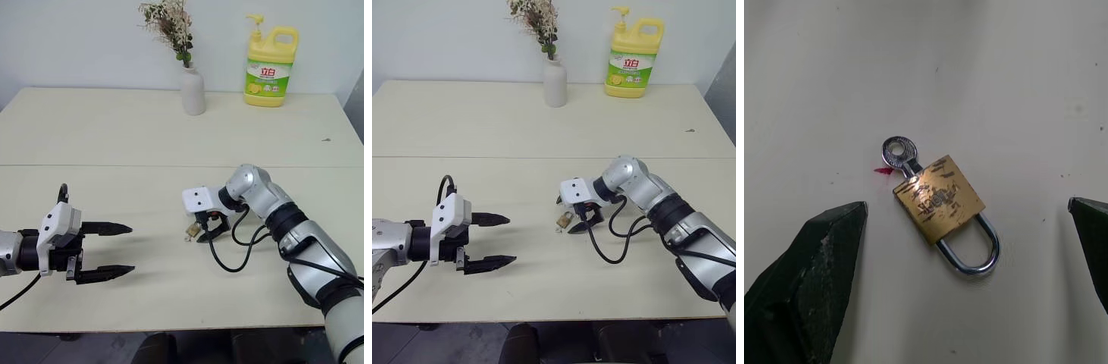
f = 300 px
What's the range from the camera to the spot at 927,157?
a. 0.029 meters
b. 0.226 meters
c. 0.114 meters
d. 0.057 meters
c. 0.114 meters
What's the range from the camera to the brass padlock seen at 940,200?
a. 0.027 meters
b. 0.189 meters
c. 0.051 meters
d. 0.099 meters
d. 0.099 meters
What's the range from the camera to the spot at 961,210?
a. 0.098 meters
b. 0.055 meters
a. 0.098 meters
